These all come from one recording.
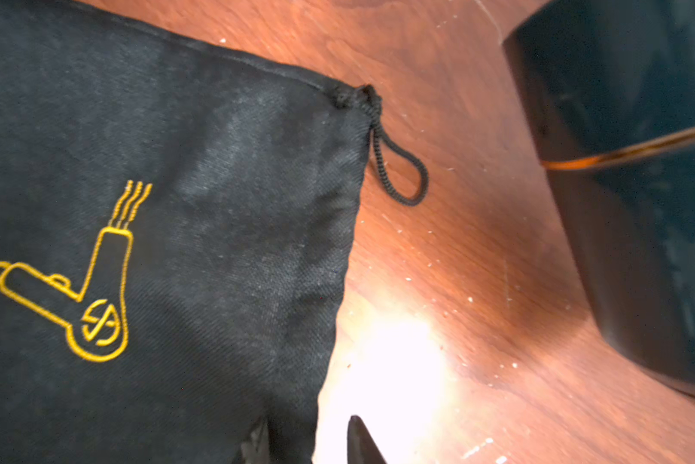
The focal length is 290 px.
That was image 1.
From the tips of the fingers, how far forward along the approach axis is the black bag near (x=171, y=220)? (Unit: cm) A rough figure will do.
4

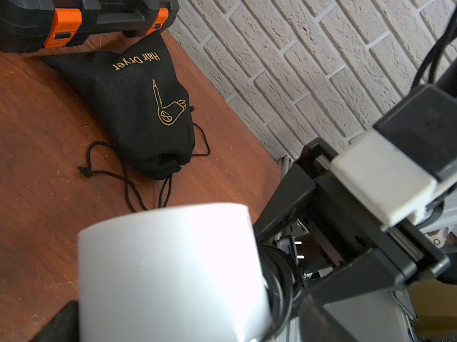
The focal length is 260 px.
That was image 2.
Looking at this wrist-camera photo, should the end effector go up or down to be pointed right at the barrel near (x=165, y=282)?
up

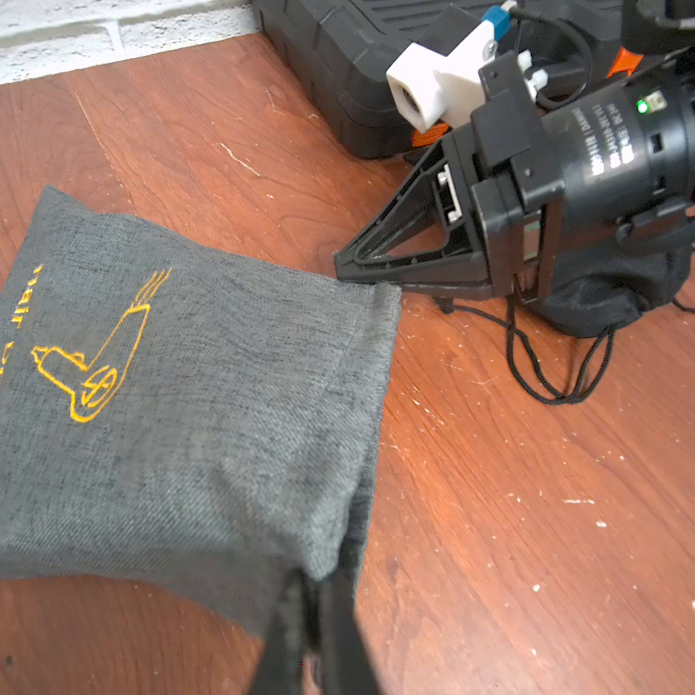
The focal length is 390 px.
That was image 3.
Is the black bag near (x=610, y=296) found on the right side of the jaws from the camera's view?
Yes

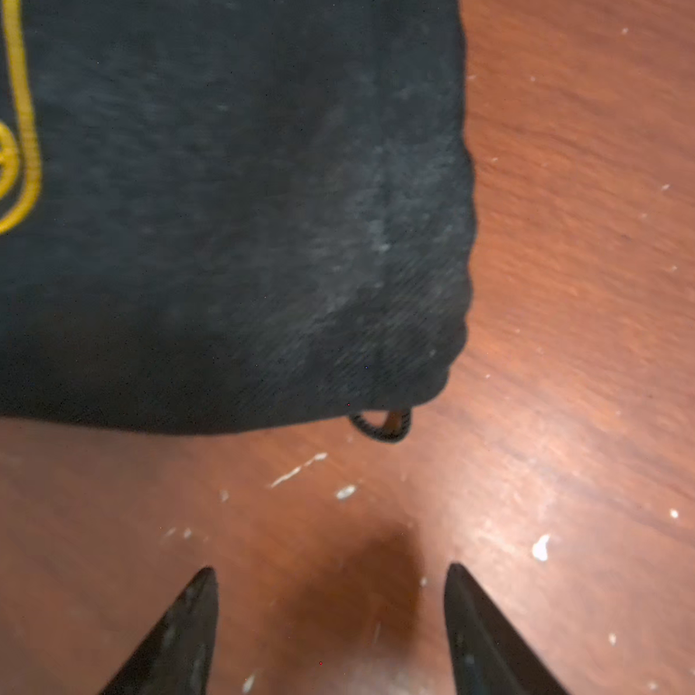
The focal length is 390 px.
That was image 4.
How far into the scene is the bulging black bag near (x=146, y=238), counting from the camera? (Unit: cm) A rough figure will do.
11

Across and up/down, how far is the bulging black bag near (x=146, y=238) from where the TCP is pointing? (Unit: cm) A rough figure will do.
left by 5 / up by 7

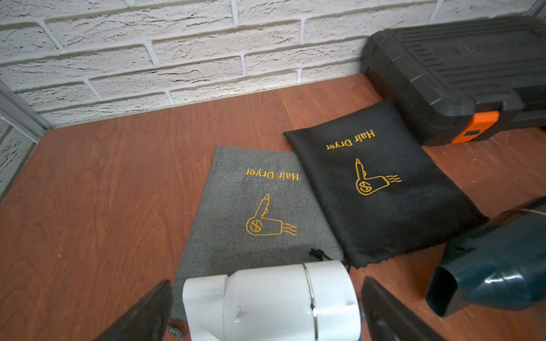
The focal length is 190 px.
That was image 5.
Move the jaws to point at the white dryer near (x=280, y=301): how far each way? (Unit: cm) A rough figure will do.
right by 1 / down by 8

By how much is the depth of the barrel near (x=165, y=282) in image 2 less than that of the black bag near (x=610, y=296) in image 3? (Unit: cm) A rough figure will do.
19

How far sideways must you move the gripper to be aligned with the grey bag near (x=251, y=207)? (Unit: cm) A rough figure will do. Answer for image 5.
left by 3

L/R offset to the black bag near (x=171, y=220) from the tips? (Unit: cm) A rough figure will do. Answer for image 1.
left by 5

